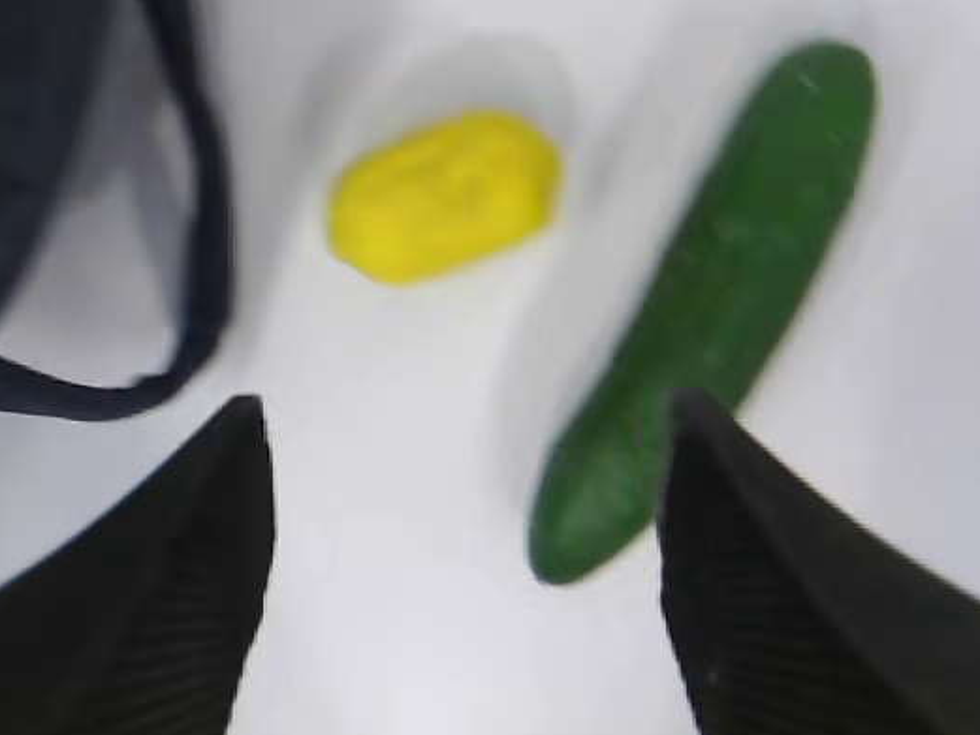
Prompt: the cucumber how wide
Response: 3.7 cm.

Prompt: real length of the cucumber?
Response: 16.8 cm.

